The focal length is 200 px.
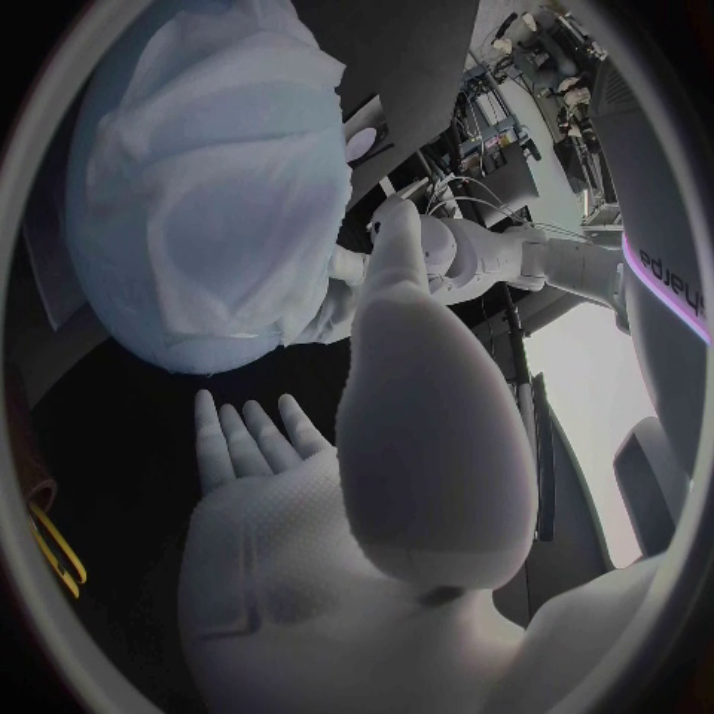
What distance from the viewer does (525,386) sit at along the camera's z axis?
468mm

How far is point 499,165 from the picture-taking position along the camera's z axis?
87.0 cm

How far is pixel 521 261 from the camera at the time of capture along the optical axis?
29.4 cm

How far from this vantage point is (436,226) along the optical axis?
8.21 inches
